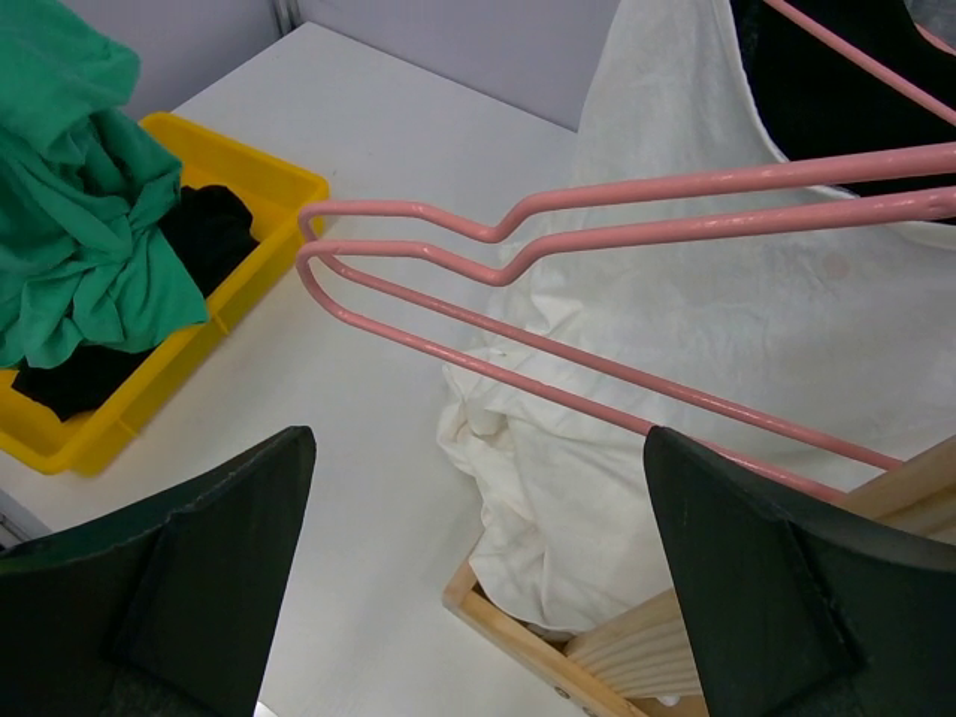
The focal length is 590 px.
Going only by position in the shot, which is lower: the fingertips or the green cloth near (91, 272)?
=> the fingertips
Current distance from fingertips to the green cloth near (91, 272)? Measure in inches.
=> about 17.2 inches
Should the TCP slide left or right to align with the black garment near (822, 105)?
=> right
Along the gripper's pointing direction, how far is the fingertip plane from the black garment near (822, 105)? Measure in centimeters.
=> about 18.5 centimeters
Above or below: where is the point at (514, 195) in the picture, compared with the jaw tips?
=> above
